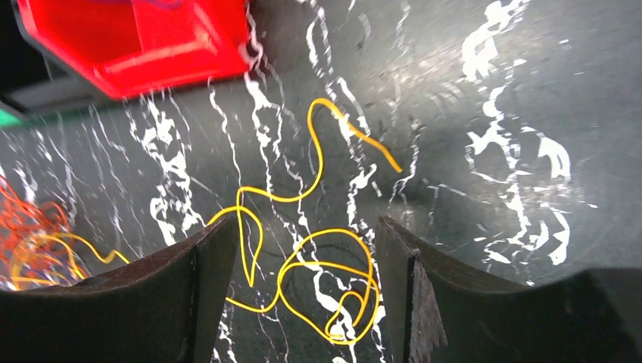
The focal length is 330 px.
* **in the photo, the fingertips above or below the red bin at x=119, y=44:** below
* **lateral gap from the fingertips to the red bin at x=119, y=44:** left 6 inches
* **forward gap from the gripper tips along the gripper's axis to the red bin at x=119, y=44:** 6 inches
